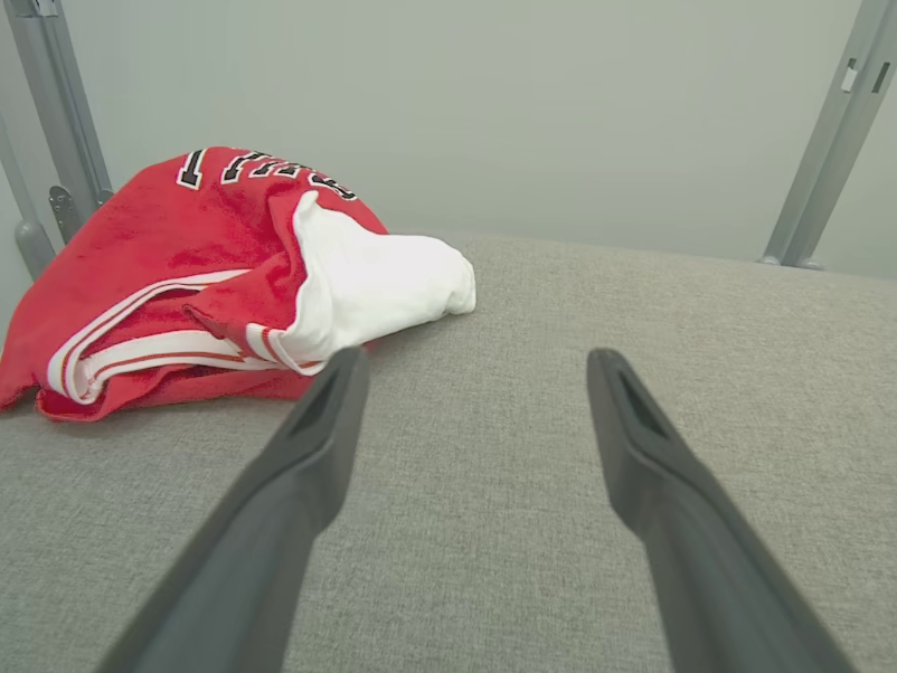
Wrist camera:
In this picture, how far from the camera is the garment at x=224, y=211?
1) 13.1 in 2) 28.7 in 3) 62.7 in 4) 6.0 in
1)
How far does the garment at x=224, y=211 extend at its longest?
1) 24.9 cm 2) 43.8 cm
1)
